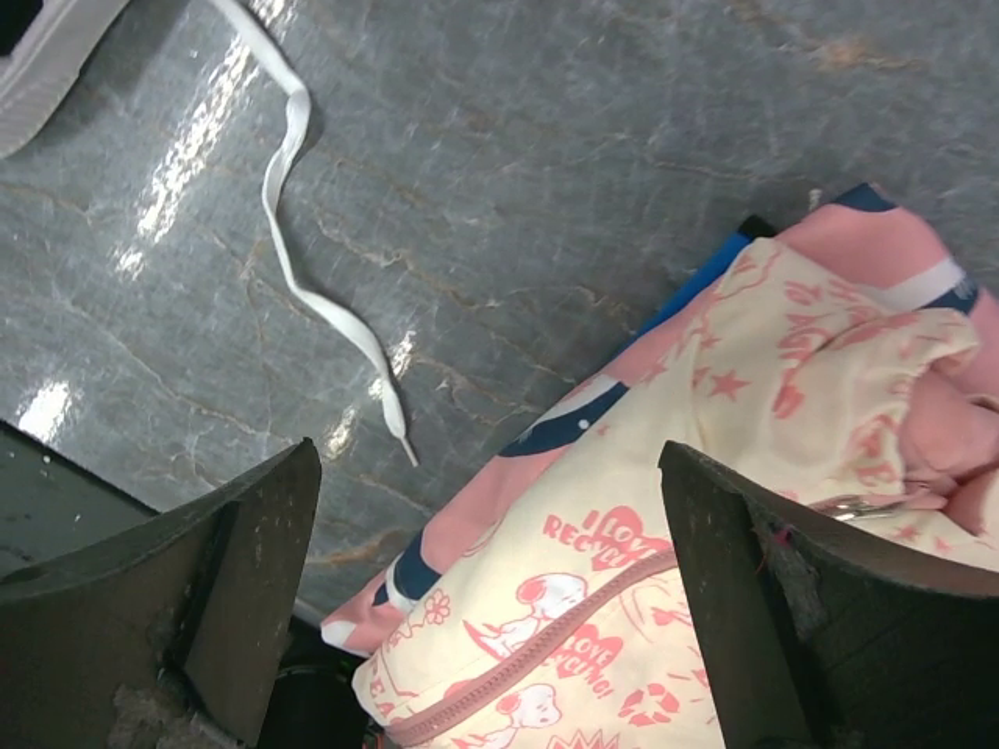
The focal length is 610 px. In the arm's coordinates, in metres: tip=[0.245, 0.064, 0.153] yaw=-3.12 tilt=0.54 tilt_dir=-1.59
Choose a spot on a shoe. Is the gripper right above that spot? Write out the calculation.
Shoe: pixel (50, 38)
Spot straight below the gripper: (482, 322)
Offset right in the image ≈ -0.149 m
Offset up in the image ≈ 0.112 m
Image right, in the arm's axes = (cos(yaw), sin(yaw)) = (cos(-3.12), sin(-3.12)) = (-1.000, -0.022)
Image up, in the arm's axes = (-sin(yaw), cos(yaw)) = (0.022, -1.000)
Move = offset right * image right + offset up * image up = -0.149 * (-1.000, -0.022) + 0.112 * (0.022, -1.000) = (0.151, -0.109) m
Target = tip + move = (0.245, 0.064) + (0.151, -0.109) = (0.396, -0.045) m
Length of the move = sqrt(0.151^2 + (-0.109)^2) = 0.186 m
Lined up (within 0.02 m)? 0.186 >= 0.02, so no
